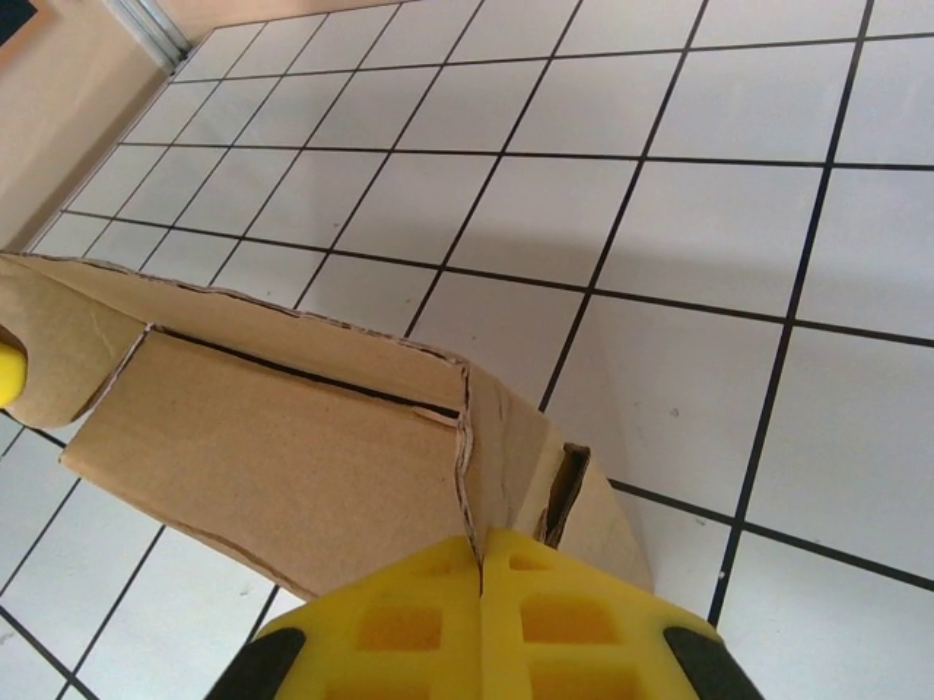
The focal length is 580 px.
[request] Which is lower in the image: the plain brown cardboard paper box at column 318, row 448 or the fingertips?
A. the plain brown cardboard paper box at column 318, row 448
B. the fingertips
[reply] B
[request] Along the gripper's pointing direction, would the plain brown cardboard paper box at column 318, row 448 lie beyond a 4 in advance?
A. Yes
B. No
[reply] B
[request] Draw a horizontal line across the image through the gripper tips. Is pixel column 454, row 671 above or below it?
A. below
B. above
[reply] A
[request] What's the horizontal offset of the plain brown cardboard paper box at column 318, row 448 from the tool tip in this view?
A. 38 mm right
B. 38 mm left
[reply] B
